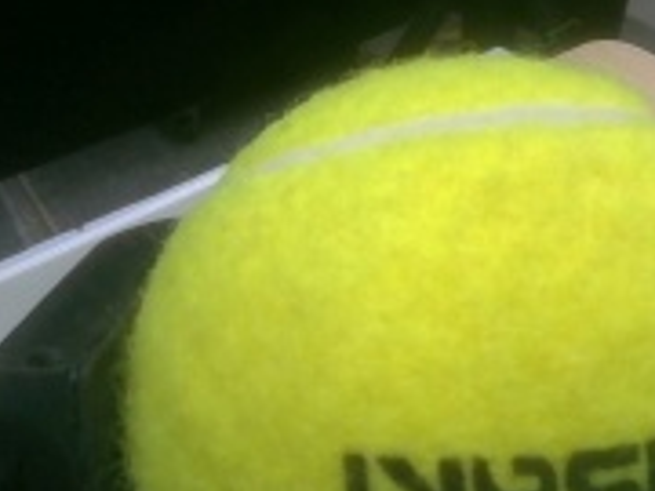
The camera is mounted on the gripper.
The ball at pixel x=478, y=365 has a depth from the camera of 5 cm.
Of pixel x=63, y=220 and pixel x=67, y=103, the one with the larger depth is pixel x=63, y=220.
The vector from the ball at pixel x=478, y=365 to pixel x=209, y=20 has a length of 119 cm.
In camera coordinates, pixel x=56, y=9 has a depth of 103 cm.
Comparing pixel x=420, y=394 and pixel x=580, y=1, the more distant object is pixel x=580, y=1.
